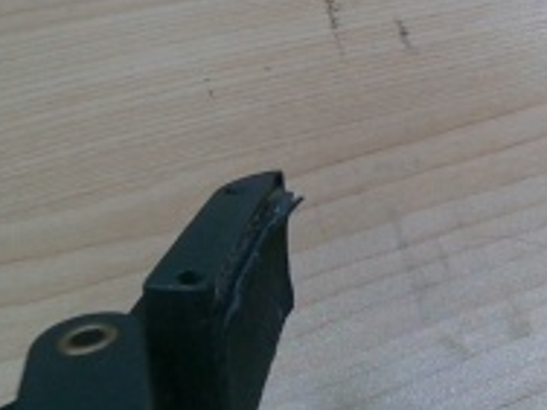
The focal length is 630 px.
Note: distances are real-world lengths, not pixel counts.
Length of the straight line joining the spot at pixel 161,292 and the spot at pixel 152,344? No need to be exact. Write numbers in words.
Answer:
six millimetres
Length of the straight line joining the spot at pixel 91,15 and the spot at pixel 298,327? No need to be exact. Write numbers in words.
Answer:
one hundred thirty-nine millimetres
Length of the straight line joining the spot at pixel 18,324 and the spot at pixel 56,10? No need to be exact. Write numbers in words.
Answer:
one hundred seventeen millimetres
